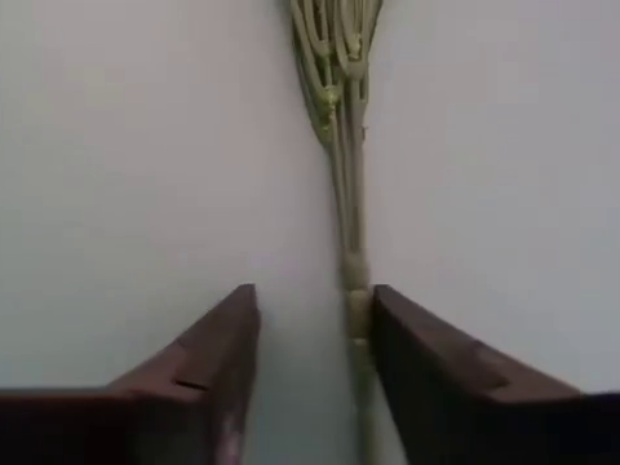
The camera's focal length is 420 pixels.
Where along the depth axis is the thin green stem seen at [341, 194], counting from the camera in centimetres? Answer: 10.9cm.
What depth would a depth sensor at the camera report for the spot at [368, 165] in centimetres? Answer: 11.2cm.
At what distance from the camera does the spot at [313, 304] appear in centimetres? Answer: 10.6cm.
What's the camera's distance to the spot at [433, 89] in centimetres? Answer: 11.4cm.
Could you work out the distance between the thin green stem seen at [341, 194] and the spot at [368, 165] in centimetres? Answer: 1.1cm.
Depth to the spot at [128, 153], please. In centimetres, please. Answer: 10.1cm.
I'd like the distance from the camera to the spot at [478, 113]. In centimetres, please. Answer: 11.4cm.
